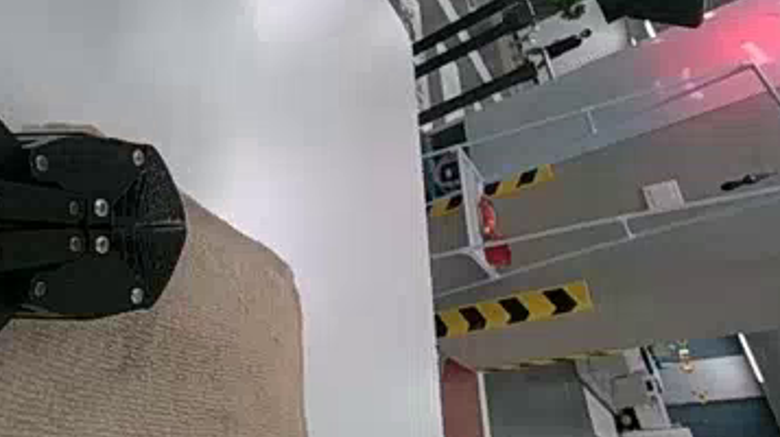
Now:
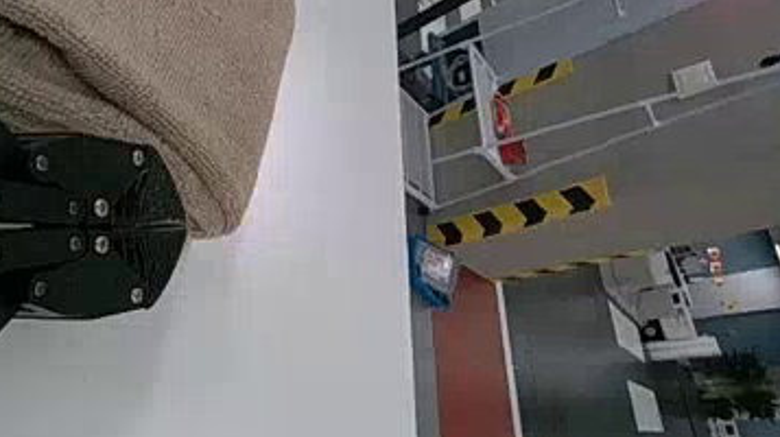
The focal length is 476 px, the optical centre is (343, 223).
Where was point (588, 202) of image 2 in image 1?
[571, 303]
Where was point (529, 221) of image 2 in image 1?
[513, 319]
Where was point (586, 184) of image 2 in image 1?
[568, 287]
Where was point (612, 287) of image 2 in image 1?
[587, 373]
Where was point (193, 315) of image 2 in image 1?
out of view
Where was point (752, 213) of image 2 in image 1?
[722, 320]
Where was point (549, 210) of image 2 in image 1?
[532, 310]
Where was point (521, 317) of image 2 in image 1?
[501, 409]
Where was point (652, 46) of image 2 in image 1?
[624, 162]
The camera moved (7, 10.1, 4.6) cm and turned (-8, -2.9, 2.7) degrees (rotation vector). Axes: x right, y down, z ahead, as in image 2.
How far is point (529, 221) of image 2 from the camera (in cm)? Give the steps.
Same point in image 1: (513, 319)
Lens distortion: small
With the camera's turn undone = (513, 319) rotated by (8, 2.9, -2.7) degrees = (540, 244)
Disparity in y = 244 - 221 = 23 px
Pixels from centre = 244 - 223 = 21 px
Depth = (focal length * move down - pixels from centre * move ahead) / disparity = (476 * 10.1 - 21 * 4.6) / 23 = (4807.6 - 96.6) / 23 = 4711 / 23 = 204.8 cm
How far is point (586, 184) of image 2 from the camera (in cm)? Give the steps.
Same point in image 1: (568, 287)
Lens distortion: small
With the camera's turn undone = (568, 287) rotated by (8, 2.9, -2.7) degrees = (598, 210)
Disparity in y = 210 - 184 = 26 px
Pixels from centre = 210 - 223 = -13 px
Depth = (focal length * move down - pixels from centre * move ahead) / disparity = (476 * 10.1 - (-13) * 4.6) / 26 = (4807.6 - (-59.8)) / 26 = 4867.4 / 26 = 187.2 cm
